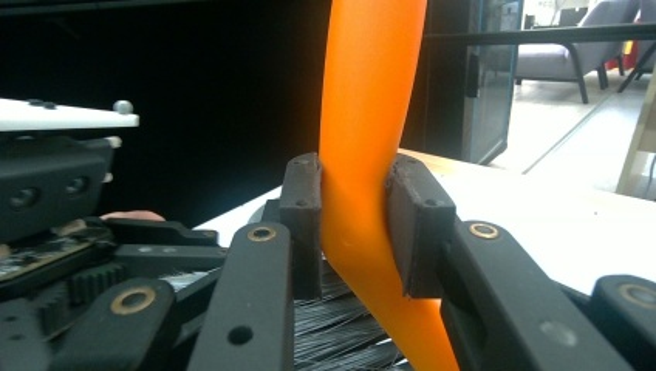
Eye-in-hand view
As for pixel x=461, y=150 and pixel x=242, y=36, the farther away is pixel x=461, y=150.
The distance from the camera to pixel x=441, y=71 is 140 centimeters.
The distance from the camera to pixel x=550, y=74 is 282 centimeters.
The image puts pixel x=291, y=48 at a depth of 128 centimeters.
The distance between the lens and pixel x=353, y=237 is 10 centimeters.
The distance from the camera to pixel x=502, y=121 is 189 centimeters.
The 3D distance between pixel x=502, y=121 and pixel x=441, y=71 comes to 72 centimeters.
